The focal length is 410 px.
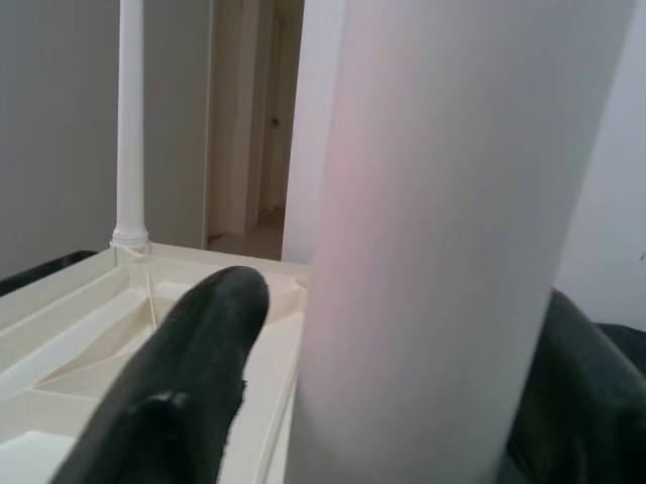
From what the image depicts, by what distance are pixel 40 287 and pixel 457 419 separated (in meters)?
0.464

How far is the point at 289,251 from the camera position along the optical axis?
0.585 m

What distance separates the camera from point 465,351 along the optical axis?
0.191 ft

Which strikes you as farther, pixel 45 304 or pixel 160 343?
pixel 45 304

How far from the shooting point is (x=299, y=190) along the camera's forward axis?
0.570 meters

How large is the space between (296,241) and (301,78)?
0.729 feet

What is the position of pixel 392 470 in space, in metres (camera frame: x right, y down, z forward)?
(0.011, 0.037, 0.063)

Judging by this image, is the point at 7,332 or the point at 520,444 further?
the point at 7,332

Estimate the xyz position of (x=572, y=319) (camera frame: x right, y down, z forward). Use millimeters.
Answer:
(40, 14, 64)

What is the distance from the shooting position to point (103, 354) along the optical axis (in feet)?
1.078

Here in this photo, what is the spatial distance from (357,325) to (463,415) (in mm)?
22

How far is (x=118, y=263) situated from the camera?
0.503 metres

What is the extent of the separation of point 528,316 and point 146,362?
5.8cm

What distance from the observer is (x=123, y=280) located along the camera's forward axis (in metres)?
0.462

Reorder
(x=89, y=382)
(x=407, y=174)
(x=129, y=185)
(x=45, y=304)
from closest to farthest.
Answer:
(x=407, y=174), (x=89, y=382), (x=45, y=304), (x=129, y=185)

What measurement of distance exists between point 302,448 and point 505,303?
0.041 meters

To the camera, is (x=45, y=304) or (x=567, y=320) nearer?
(x=567, y=320)

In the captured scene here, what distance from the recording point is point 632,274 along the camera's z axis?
498 mm

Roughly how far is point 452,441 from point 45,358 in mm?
356

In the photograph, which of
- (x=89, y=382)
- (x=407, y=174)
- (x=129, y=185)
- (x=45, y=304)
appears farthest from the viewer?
(x=129, y=185)

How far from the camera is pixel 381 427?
6.1cm

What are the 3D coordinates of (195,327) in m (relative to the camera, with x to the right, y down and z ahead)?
(-0.021, 0.016, 0.068)

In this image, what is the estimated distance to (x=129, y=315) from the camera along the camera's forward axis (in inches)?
15.11
